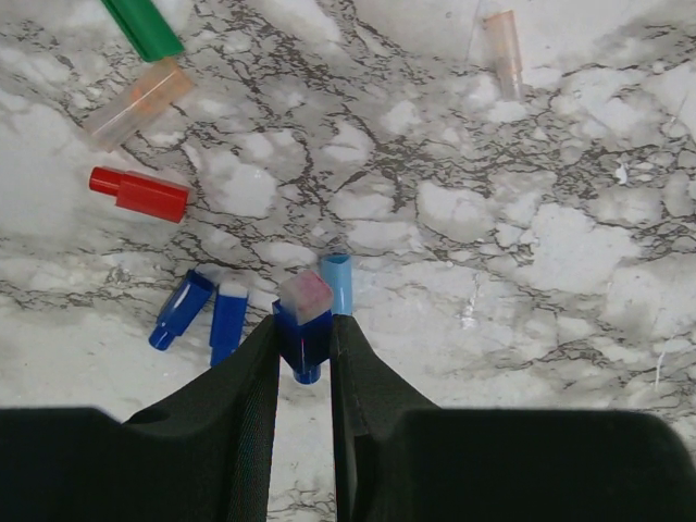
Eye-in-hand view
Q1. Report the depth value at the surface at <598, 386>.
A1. 26.2 cm.

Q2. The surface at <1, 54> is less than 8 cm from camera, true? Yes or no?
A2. No.

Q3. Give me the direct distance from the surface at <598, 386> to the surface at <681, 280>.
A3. 7.0 cm.

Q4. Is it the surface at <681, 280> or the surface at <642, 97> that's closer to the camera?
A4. The surface at <642, 97>.

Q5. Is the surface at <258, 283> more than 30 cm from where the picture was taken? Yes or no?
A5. No.

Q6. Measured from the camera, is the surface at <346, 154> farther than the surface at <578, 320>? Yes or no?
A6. No.

